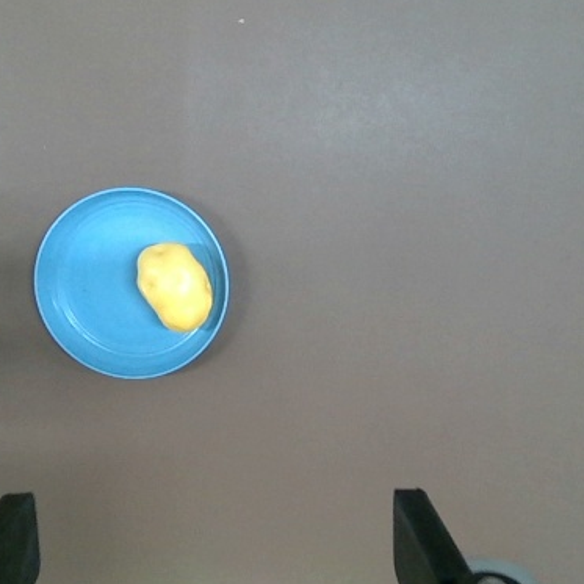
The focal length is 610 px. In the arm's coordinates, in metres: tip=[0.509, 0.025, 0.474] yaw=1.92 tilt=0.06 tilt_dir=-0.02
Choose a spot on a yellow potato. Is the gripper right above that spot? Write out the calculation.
Yellow potato: pixel (174, 282)
Going straight down, the gripper lands at: (250, 260)
Gap right in the picture ~ -0.073 m
Gap up in the picture ~ -0.014 m
Picture right, in the arm's axes = (cos(yaw), sin(yaw)) = (cos(1.92), sin(1.92)) = (-0.342, 0.940)
Picture up, in the arm's axes = (-sin(yaw), cos(yaw)) = (-0.940, -0.342)
Move = gap right * picture right + gap up * picture up = -0.073 * (-0.342, 0.940) + (-0.014) * (-0.940, -0.342) = (0.038, -0.064) m
Goal = tip + move = (0.509, 0.025) + (0.038, -0.064) = (0.547, -0.039) m
Distance to move = sqrt(0.038**2 + (-0.064)**2) = 0.074 m
Lined up (within 0.02 m)? 0.074 >= 0.02, so no
